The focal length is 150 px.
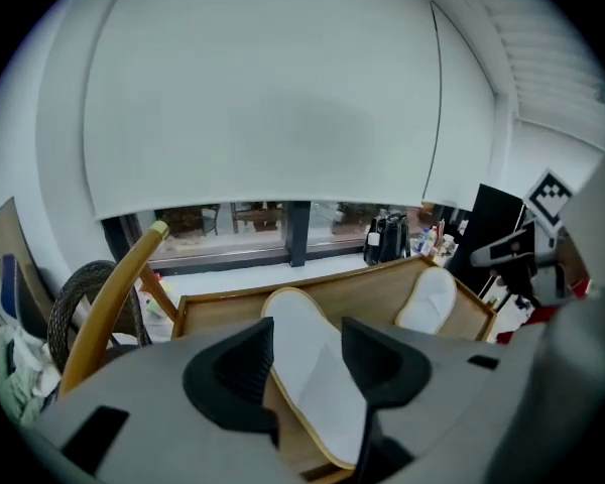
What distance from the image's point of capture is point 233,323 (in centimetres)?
21.6

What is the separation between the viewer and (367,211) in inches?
43.84

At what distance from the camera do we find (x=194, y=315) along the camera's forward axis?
21.3cm

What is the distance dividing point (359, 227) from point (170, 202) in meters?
1.155

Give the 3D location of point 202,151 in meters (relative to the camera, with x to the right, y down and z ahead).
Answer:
(-0.329, -0.296, 0.409)

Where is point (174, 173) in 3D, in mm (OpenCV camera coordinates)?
(-430, -230, 406)

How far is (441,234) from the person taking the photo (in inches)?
42.02

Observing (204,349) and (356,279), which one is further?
(356,279)

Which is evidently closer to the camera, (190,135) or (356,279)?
(356,279)

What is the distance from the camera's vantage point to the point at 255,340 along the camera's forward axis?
68 mm

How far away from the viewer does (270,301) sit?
246 millimetres

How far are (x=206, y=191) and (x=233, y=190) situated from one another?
0.096m

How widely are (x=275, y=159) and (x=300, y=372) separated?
22.87 inches

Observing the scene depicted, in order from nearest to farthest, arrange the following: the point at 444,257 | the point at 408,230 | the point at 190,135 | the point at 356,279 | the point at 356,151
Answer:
the point at 356,279
the point at 190,135
the point at 356,151
the point at 408,230
the point at 444,257

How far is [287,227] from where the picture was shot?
760mm

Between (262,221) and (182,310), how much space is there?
73.2 cm

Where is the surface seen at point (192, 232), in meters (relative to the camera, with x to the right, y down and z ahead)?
(-0.718, -0.064, 0.875)

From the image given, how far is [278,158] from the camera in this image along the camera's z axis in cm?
50.3

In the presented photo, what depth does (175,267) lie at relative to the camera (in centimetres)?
64.5

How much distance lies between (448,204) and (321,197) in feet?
4.268

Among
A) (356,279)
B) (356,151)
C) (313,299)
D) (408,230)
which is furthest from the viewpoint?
(408,230)

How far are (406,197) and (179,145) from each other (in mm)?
1116

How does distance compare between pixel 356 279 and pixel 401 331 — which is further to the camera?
pixel 356 279
